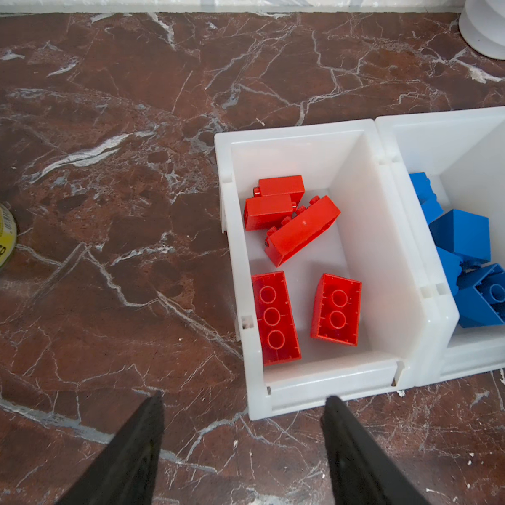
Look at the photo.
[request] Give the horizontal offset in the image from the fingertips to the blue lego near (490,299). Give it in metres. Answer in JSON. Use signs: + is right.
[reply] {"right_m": 0.190}
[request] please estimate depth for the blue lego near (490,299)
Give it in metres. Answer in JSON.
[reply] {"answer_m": 0.215}
